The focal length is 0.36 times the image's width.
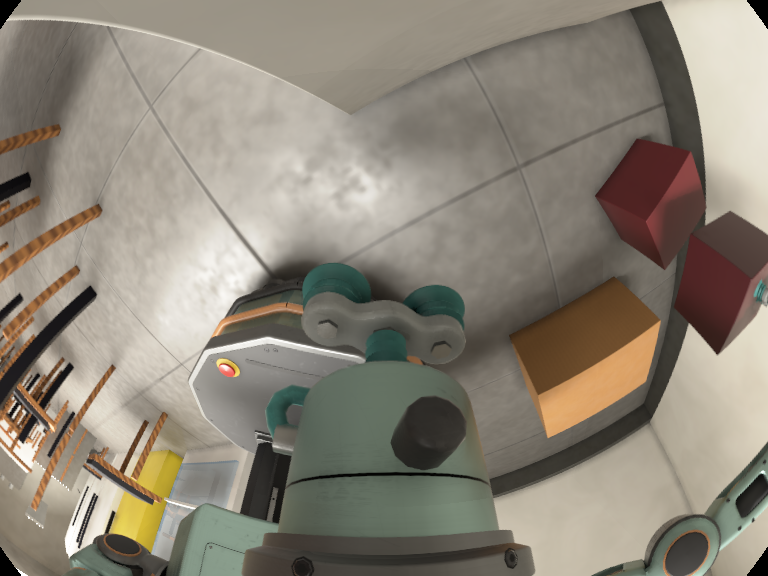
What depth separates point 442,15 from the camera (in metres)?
0.135

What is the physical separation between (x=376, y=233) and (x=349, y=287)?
0.472 metres

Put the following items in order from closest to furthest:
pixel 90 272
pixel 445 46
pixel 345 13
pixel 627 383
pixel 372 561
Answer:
1. pixel 372 561
2. pixel 345 13
3. pixel 445 46
4. pixel 627 383
5. pixel 90 272

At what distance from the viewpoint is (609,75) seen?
1.153 feet

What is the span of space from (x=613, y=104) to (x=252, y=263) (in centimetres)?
94.7

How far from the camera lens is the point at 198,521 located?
0.227 meters

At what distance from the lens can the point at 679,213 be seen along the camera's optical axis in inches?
13.37

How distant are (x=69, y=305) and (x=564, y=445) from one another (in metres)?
2.426

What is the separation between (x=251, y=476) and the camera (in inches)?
18.55

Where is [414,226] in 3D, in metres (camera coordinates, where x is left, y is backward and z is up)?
(-0.063, -0.569, 0.128)

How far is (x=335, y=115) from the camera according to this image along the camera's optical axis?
449 mm

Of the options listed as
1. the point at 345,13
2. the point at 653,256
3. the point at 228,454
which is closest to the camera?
the point at 345,13

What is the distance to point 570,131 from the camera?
44.1 centimetres

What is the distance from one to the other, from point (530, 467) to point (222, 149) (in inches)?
79.73

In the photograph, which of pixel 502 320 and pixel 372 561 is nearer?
pixel 372 561

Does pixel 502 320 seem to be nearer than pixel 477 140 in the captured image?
No

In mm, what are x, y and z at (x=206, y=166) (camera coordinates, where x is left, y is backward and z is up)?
(388, -484, 265)

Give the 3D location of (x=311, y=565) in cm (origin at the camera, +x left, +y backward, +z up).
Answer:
(1.0, -2.4, -3.9)

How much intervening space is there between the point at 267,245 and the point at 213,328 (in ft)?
1.155

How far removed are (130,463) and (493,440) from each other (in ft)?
10.491

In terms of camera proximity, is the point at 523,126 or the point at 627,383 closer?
the point at 523,126

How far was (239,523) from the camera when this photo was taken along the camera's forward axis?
250mm

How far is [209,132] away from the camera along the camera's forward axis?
1.461 feet
